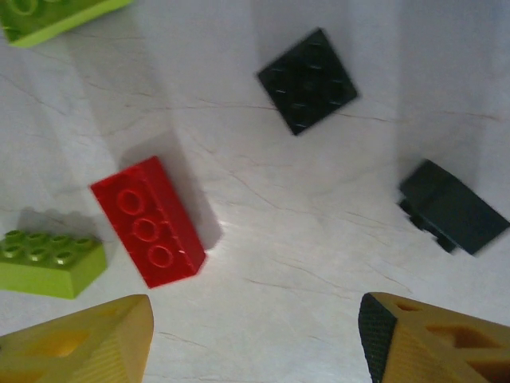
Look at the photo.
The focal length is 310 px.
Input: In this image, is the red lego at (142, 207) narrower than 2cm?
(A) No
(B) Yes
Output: A
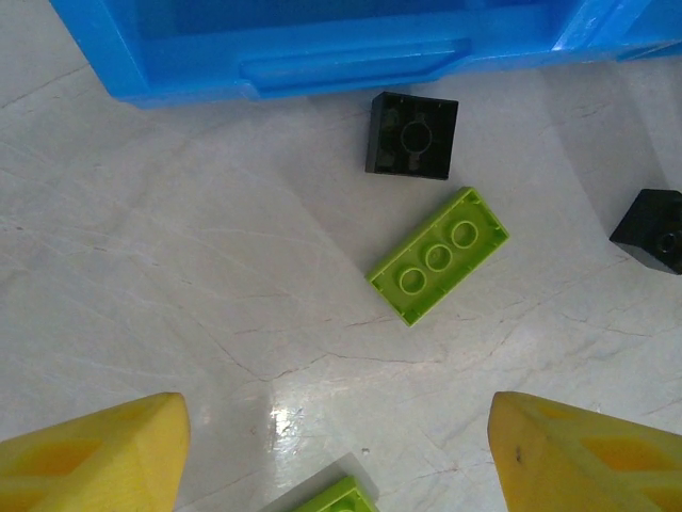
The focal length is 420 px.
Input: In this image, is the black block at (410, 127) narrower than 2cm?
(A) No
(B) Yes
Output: A
